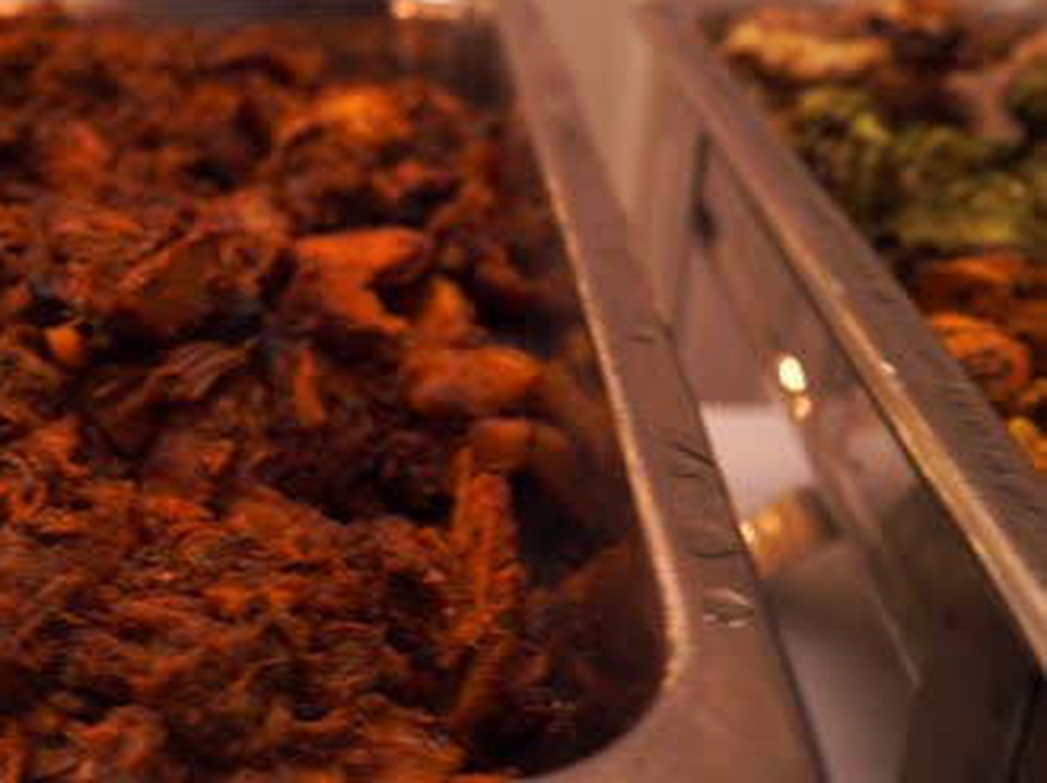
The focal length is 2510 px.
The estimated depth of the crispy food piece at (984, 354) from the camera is 0.778 m.
